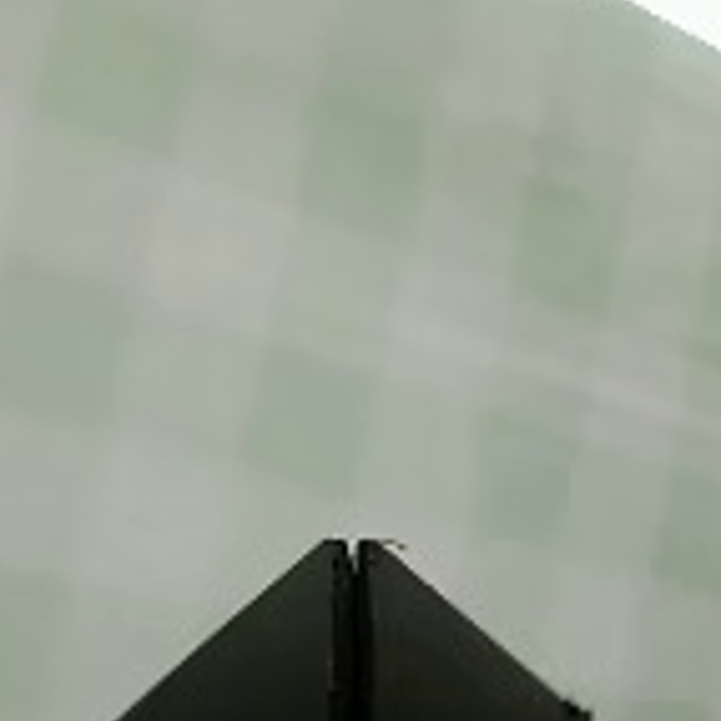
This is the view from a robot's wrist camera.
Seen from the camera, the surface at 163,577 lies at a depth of 33.3 cm.
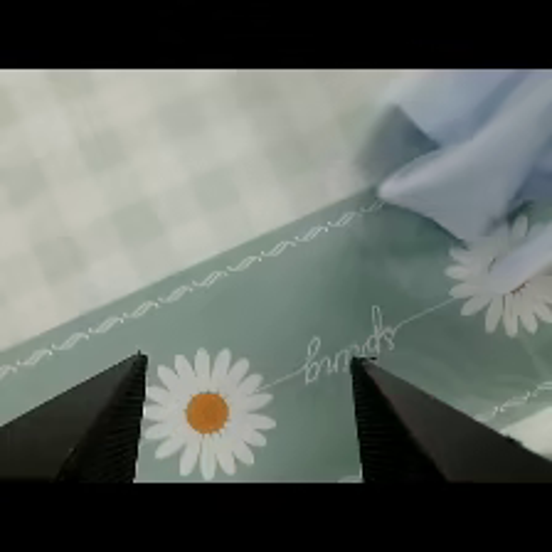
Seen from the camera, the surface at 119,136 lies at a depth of 54.1 cm.
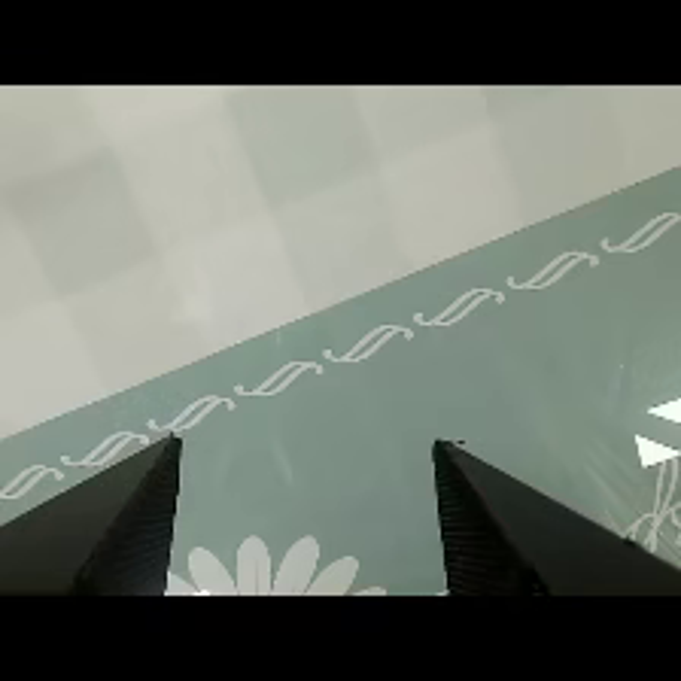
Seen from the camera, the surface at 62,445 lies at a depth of 26.9 cm.
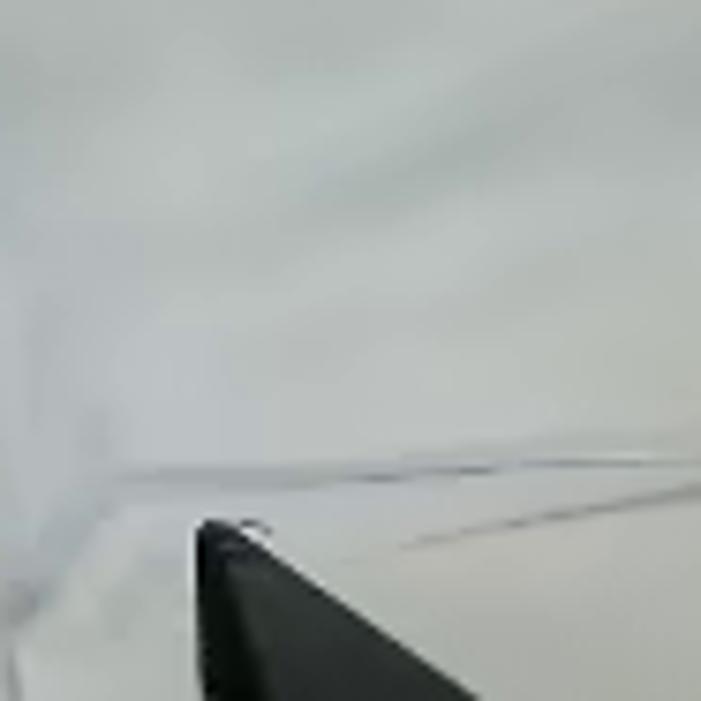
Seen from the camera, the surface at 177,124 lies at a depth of 20.0 cm.
